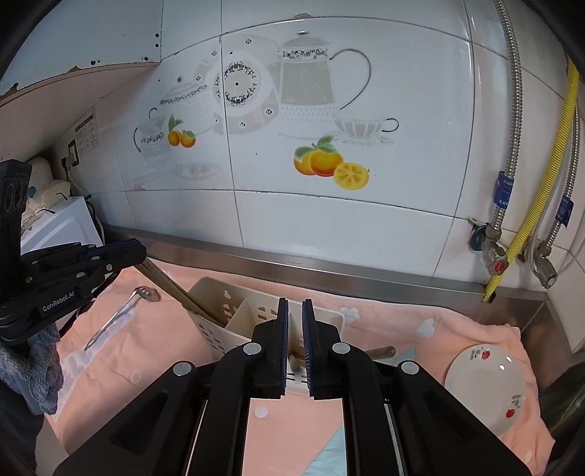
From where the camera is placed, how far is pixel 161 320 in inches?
15.23

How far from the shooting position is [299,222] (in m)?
0.336

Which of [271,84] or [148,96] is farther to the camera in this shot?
[148,96]

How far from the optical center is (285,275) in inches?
14.57

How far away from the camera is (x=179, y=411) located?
42 millimetres

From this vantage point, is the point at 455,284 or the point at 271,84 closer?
the point at 271,84

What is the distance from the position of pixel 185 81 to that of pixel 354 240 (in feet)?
1.181

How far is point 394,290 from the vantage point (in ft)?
1.053

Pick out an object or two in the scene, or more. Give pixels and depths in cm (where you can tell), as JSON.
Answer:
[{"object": "slotted metal spoon", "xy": [144, 293], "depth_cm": 41.2}, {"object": "small flowered plate", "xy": [486, 387]}, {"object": "white slotted utensil caddy", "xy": [215, 300], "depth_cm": 30.7}, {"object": "white appliance", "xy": [61, 223]}]

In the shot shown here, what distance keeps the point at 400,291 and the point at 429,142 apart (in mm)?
221

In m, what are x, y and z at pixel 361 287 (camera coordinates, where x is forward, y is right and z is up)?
(0.337, 0.109, -0.060)

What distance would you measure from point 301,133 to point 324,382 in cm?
27.1

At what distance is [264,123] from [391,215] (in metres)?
0.210

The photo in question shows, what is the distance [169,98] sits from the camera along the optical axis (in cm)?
26.6

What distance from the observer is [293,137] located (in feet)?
0.865

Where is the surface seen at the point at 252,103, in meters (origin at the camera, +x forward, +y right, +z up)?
(0.249, -0.053, 0.192)

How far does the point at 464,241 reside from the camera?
0.262m

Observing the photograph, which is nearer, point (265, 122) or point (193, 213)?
point (265, 122)
